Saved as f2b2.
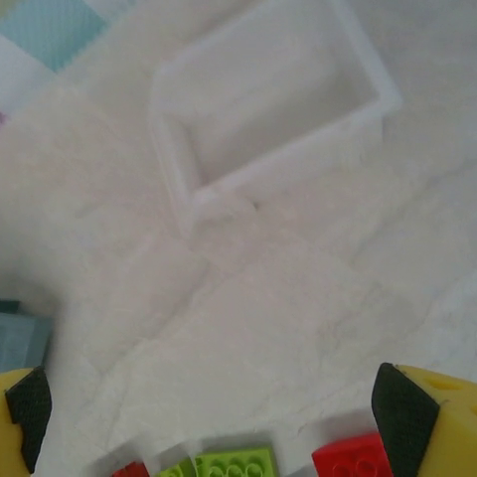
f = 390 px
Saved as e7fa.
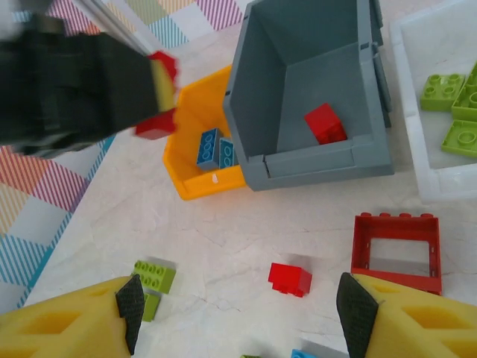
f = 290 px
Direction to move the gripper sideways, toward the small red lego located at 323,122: right.
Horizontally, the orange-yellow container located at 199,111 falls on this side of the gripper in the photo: left
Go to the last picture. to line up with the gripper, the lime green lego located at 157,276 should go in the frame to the right.
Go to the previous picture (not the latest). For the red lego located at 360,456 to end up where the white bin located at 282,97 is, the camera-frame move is 3 cm left, 27 cm up and 9 cm forward.
